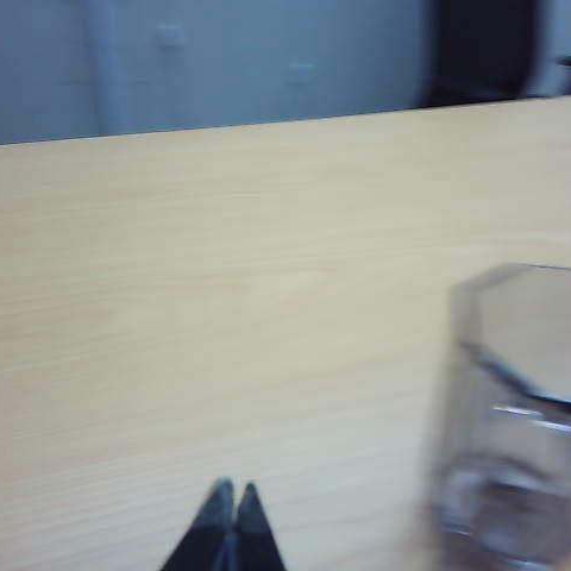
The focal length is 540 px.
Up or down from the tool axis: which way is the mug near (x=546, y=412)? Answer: down
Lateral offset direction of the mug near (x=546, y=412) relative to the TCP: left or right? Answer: right
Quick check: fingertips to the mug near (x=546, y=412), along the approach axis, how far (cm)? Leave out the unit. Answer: 5.6
